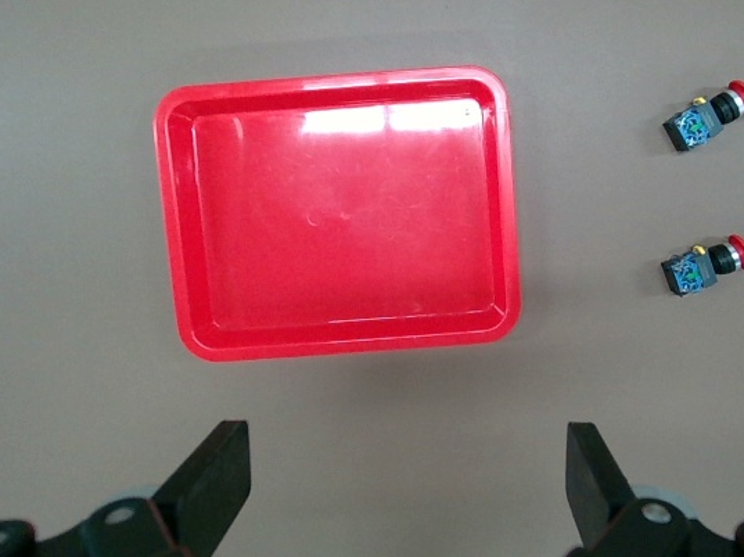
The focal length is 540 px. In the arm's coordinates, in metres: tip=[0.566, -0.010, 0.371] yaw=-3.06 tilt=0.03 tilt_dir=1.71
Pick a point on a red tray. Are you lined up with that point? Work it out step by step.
Red tray: pixel (335, 211)
Going straight down, the gripper lands at: (433, 247)
Error right in the image ≈ -0.096 m
Error up in the image ≈ 0.039 m
Image right, in the arm's axes = (cos(yaw), sin(yaw)) = (cos(-3.06), sin(-3.06)) = (-0.997, -0.082)
Image up, in the arm's axes = (-sin(yaw), cos(yaw)) = (0.082, -0.997)
Move = error right × image right + error up × image up = -0.096 × (-0.997, -0.082) + 0.039 × (0.082, -0.997) = (0.099, -0.031) m
New position = tip + move = (0.566, -0.010) + (0.099, -0.031) = (0.665, -0.041) m
Length of the move = √(0.099² + (-0.031)²) = 0.104 m
Lined up (within 0.02 m)? 0.104 ≥ 0.02, so no
